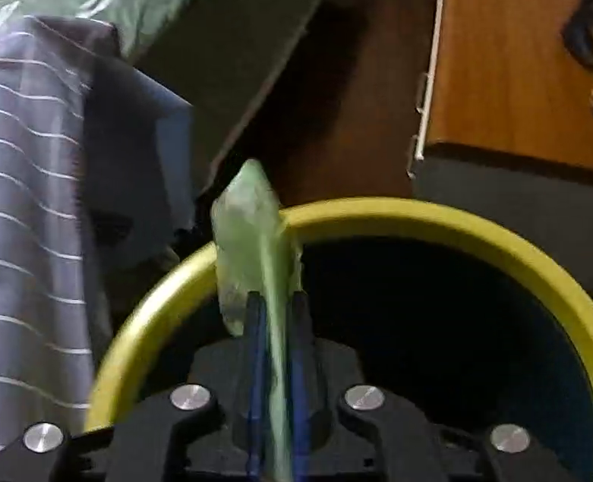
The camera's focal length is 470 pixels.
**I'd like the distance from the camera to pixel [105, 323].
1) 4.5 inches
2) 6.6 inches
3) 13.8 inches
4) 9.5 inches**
4

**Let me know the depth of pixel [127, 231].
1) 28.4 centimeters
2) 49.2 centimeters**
2

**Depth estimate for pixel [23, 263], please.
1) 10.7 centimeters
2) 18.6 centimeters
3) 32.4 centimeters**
2

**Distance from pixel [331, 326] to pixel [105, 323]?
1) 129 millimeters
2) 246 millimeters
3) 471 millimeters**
1

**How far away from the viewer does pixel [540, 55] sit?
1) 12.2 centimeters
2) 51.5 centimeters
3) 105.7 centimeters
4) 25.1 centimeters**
2

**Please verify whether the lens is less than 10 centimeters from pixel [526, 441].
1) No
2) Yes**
2

